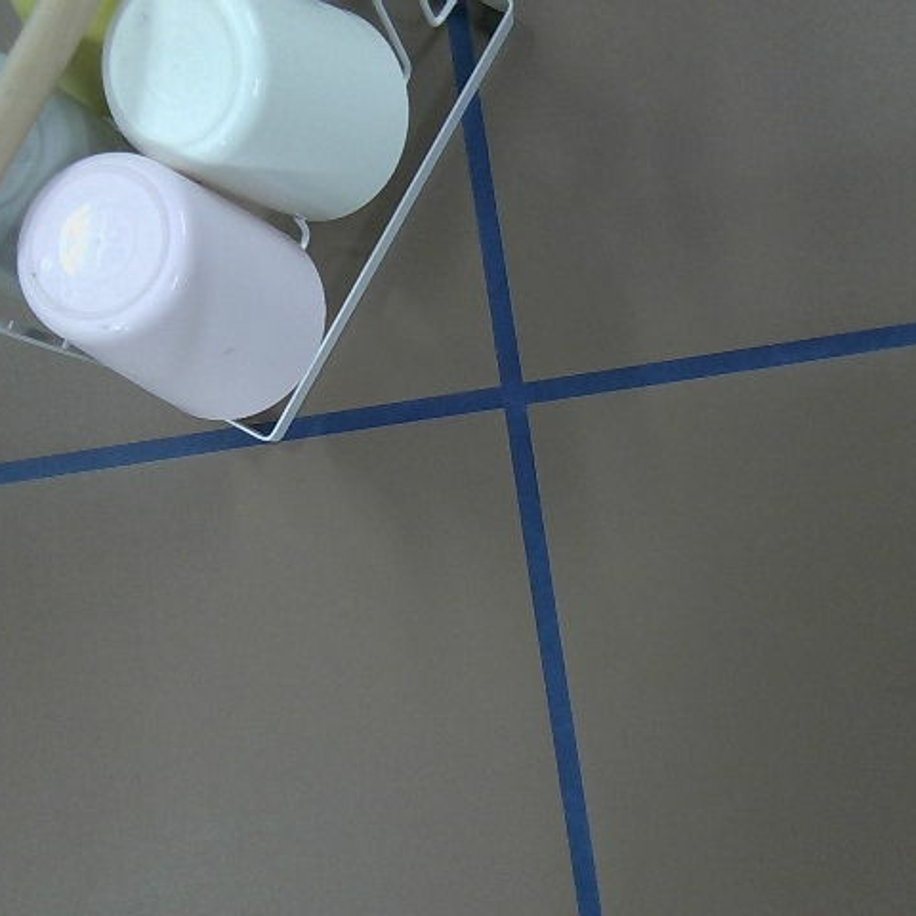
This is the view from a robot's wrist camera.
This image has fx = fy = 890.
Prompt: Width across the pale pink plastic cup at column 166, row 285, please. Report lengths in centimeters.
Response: 6.2

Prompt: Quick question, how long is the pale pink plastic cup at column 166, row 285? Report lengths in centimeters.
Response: 10.0

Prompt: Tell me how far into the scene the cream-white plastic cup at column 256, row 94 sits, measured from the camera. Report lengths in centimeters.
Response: 25.6

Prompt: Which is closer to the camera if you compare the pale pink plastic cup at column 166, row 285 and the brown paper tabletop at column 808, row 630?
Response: pale pink plastic cup

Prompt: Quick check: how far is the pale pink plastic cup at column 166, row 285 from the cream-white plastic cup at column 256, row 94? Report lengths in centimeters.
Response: 6.1

